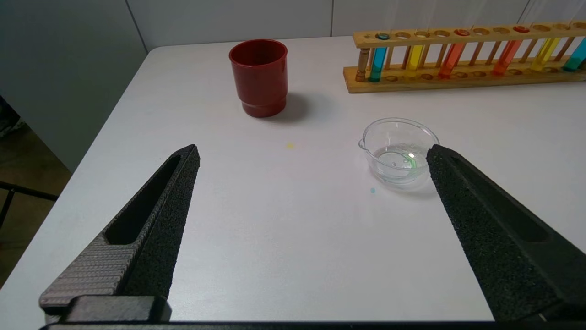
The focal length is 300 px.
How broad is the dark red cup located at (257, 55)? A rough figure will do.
73 millimeters
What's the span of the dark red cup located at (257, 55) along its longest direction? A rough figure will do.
115 millimeters
